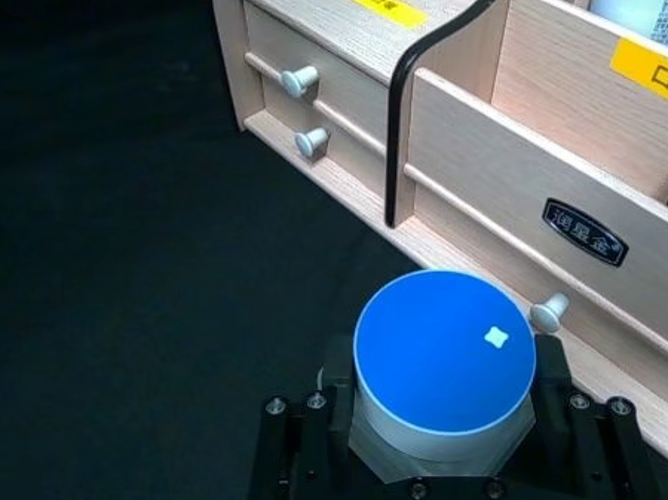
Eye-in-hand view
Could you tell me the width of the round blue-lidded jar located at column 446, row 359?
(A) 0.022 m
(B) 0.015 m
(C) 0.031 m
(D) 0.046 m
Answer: D
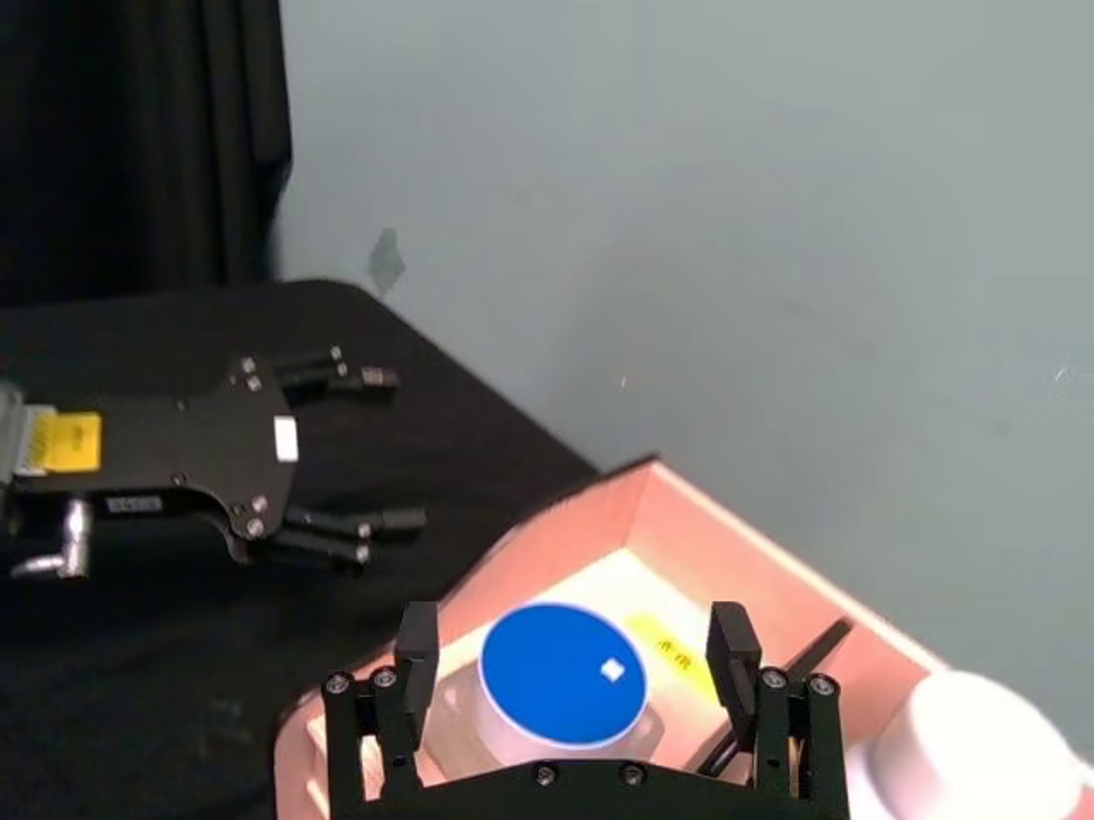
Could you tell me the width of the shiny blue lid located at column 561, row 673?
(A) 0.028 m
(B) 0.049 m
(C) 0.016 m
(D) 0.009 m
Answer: B
